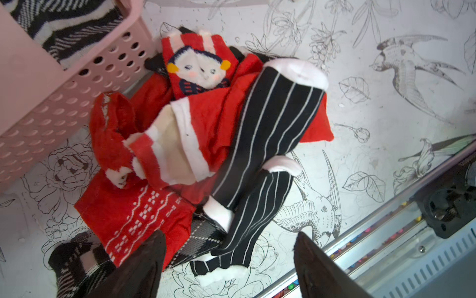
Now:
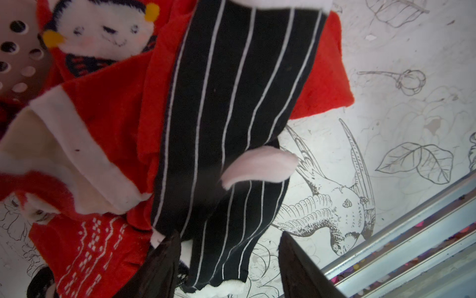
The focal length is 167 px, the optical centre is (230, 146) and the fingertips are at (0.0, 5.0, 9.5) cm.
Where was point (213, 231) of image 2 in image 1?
[248, 205]
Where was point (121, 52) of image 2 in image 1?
[206, 83]
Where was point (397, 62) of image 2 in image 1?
[355, 122]
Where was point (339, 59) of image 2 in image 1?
[325, 113]
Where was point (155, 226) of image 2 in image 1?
[214, 195]
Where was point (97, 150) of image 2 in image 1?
[195, 138]
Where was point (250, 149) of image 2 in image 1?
[277, 154]
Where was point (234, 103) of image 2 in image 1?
[276, 126]
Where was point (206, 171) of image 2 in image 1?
[254, 162]
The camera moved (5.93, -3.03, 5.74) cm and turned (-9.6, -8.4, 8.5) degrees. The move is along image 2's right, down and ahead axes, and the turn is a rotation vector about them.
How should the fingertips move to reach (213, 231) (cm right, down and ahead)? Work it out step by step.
In image 1: (248, 205)
Lens distortion: small
Corrected for the turn = (248, 205) rotated by (9.6, 8.4, -8.5) degrees = (278, 171)
Parallax in x = 278 − 213 = 65 px
Pixels from centre = 278 − 230 = 48 px
Depth = (focal length × move right − pixels from centre × move ahead) / parallax = (167 × 5.93 − 48 × 5.74) / 65 = (990.31 − 275.52) / 65 = 714.79 / 65 = 11.0 cm
Right of the camera ≈ -1.1 cm
Down from the camera ≈ 5.3 cm
From the fingertips = (right, down, depth) − fingertips = (-1.1, 5.3, 11.0) − (0.0, 5.0, 9.5) = (-1.1, 0.3, 1.5) cm
Between the fingers? maybe
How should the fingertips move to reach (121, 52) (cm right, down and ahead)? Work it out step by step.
In image 1: (206, 83)
Lens distortion: small
Corrected for the turn = (206, 83) rotated by (9.6, 8.4, -8.5) degrees = (218, 53)
Parallax in x = 218 − 121 = 97 px
Pixels from centre = 218 − 230 = -12 px
Depth = (focal length × move right − pixels from centre × move ahead) / parallax = (167 × 5.93 − (-12) × 5.74) / 97 = (990.31 − (-68.88)) / 97 = 1059.19 / 97 = 10.9 cm
Right of the camera ≈ -7.1 cm
Down from the camera ≈ -5.7 cm
From the fingertips = (right, down, depth) − fingertips = (-7.1, -5.7, 10.9) − (0.0, 5.0, 9.5) = (-7.1, -10.7, 1.4) cm
Between the fingers? no
